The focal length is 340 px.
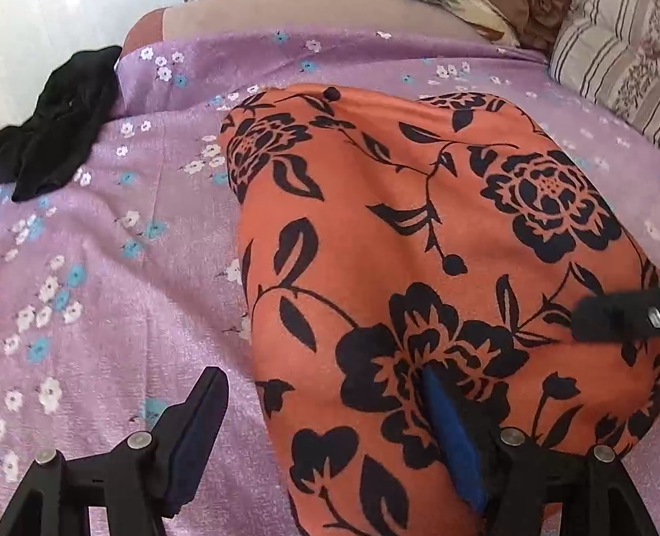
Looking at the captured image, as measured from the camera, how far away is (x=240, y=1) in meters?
0.421

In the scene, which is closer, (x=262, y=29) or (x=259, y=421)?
(x=259, y=421)

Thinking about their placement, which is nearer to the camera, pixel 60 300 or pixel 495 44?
pixel 60 300

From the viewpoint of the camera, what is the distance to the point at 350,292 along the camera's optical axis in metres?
0.100

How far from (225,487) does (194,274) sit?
0.131 meters

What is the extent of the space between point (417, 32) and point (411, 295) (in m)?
0.534

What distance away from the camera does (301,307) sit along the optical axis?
0.099 meters

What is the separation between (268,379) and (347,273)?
39 millimetres

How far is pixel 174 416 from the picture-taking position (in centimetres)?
7.9

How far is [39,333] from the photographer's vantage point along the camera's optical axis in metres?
0.173

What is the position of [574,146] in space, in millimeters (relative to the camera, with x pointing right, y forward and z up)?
(286, 306, 144)

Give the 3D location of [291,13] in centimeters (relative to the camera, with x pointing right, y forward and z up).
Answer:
(-5.5, 42.3, 39.8)

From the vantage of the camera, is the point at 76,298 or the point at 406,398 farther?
the point at 76,298

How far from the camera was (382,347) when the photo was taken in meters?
0.093

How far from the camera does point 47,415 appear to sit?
0.427ft

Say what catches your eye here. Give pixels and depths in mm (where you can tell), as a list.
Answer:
- dark cloth (53, 144): 354 mm
- pillow (656, 49)
- floral garment (433, 256): 134 mm
- bed (70, 290): 201 mm

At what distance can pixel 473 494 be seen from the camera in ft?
0.196

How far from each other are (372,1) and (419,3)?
0.088 metres
